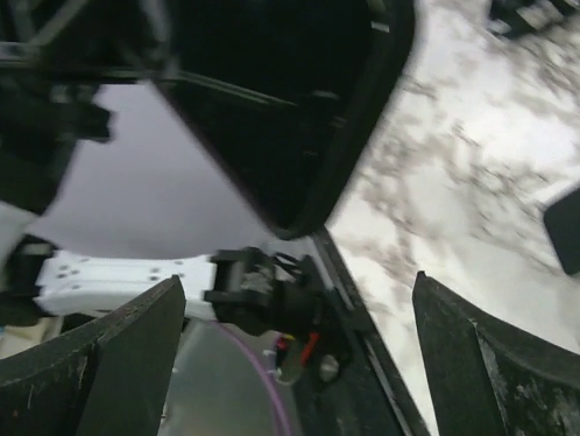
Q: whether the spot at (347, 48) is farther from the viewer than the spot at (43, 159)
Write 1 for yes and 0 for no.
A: 0
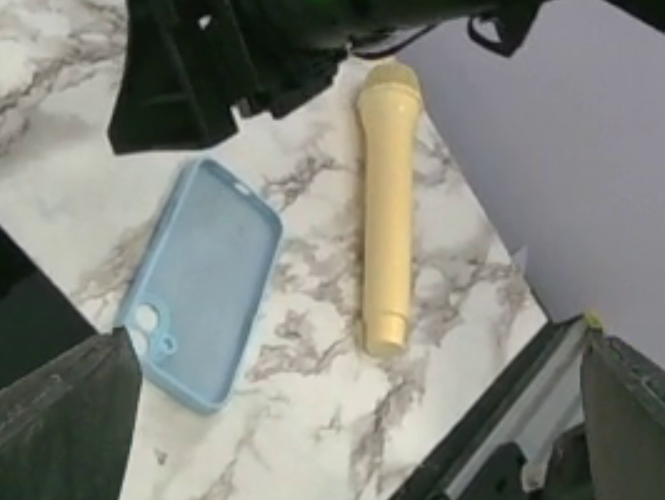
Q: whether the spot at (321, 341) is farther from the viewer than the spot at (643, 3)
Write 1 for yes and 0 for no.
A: 1
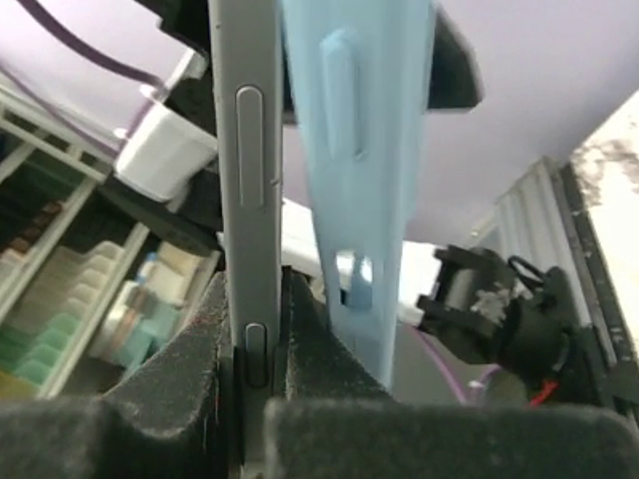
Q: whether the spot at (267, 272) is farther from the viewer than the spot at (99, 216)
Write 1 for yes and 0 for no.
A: 0
